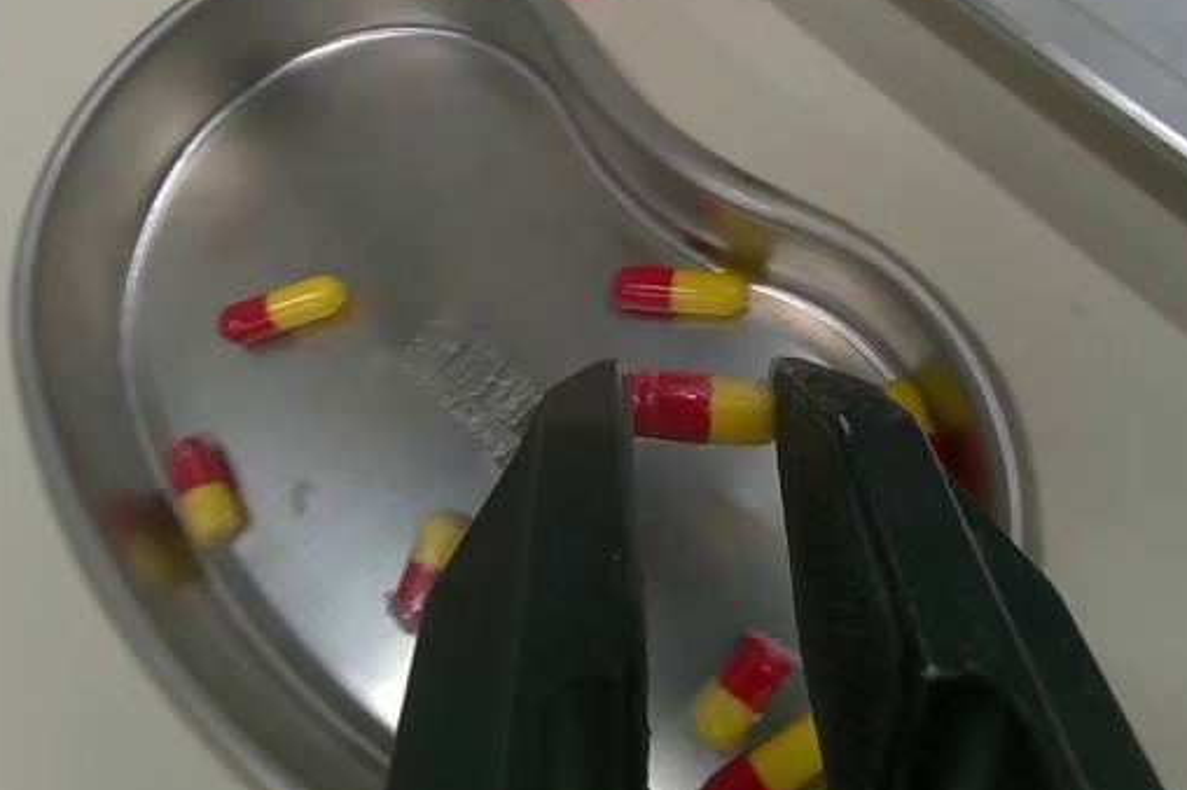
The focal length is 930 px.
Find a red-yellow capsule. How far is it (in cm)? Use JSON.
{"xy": [255, 319], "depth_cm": 16.2}
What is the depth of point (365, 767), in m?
0.137
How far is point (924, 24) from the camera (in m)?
0.174
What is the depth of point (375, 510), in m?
0.155
